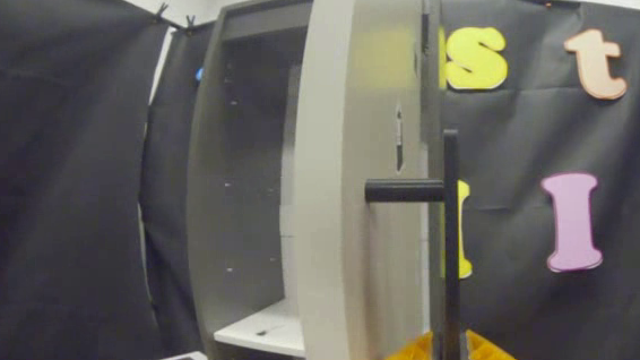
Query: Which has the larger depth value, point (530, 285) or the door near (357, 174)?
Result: It's point (530, 285).
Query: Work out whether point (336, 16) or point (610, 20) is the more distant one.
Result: Point (610, 20) is deeper.
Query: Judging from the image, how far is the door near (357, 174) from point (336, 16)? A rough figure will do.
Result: They're about 6 cm apart.
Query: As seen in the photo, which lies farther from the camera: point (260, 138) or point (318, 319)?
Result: Point (260, 138).
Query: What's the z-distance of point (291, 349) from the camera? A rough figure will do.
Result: Point (291, 349) sits about 49 cm away.
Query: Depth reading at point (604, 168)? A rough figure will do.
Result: Approximately 71 cm.
